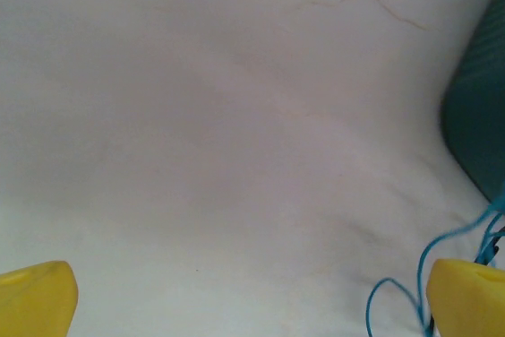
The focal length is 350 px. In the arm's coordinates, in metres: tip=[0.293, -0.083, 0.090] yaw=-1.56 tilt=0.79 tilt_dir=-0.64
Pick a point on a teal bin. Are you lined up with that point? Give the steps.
Teal bin: at (486, 105)
Spot straight below the gripper: (164, 248)
Error right in the image ≈ 0.201 m
Error up in the image ≈ 0.081 m
Image right, in the arm's axes = (cos(yaw), sin(yaw)) = (cos(-1.56), sin(-1.56)) = (0.011, -1.000)
Image up, in the arm's axes = (-sin(yaw), cos(yaw)) = (1.000, 0.011)
Move = error right · image right + error up · image up = 0.201 · (0.011, -1.000) + 0.081 · (1.000, 0.011) = (0.083, -0.200) m
New position = tip + move = (0.293, -0.083) + (0.083, -0.200) = (0.376, -0.283) m
Distance to move = √(0.083² + (-0.200)²) = 0.217 m
Lined up (within 0.02 m)? 0.217 ≥ 0.02, so no
